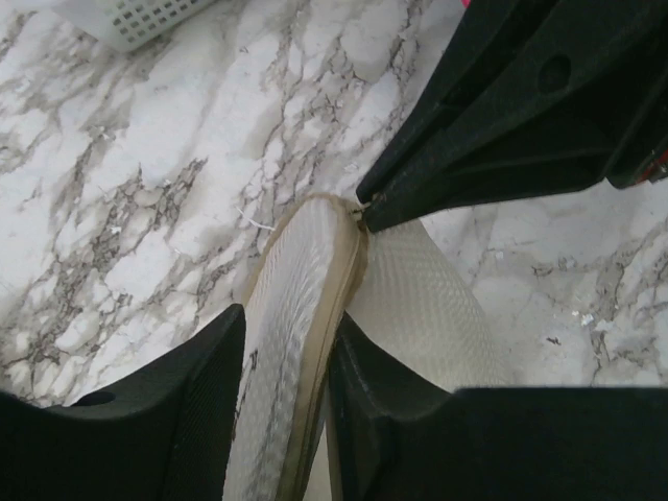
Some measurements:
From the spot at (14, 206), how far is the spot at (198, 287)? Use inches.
Around 7.3 inches, point to point.
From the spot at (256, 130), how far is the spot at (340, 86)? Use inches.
Around 3.0 inches, point to point.
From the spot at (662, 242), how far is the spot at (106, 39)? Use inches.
Around 17.3 inches, point to point.
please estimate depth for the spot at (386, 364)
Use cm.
I'd estimate 9.3 centimetres.
